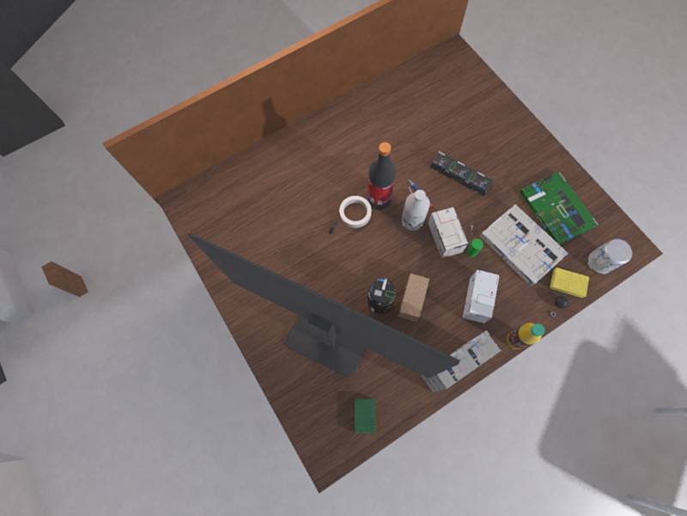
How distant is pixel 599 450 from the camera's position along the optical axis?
190.4 cm

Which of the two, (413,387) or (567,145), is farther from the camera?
(567,145)

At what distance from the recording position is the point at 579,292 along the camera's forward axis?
51.57 inches

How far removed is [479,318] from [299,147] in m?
0.799

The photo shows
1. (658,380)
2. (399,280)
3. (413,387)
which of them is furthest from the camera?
(658,380)

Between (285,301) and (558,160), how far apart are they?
1.021 metres

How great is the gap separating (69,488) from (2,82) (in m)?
1.855

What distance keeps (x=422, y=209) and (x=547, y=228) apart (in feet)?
1.362

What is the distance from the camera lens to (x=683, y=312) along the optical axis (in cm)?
208.1

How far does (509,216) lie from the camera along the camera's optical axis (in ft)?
4.561

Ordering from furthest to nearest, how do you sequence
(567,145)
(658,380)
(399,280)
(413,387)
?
(567,145) > (658,380) > (399,280) > (413,387)

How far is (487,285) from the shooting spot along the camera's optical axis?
1269mm

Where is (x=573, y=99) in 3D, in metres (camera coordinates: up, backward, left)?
(0.866, -2.471, -1.256)

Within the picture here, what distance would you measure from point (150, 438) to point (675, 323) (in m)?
2.407

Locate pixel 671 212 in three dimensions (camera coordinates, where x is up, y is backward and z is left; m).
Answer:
(0.224, -2.242, -1.625)

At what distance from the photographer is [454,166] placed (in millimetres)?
1441

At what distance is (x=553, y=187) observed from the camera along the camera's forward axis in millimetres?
1428

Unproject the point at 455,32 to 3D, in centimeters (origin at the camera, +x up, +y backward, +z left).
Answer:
(82.4, -165.2, -41.0)

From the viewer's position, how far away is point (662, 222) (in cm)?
222.7

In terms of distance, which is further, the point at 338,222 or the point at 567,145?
the point at 567,145

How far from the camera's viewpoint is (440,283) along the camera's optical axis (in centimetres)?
135.7

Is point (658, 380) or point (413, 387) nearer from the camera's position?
point (413, 387)

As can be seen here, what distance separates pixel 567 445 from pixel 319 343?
1.307 metres
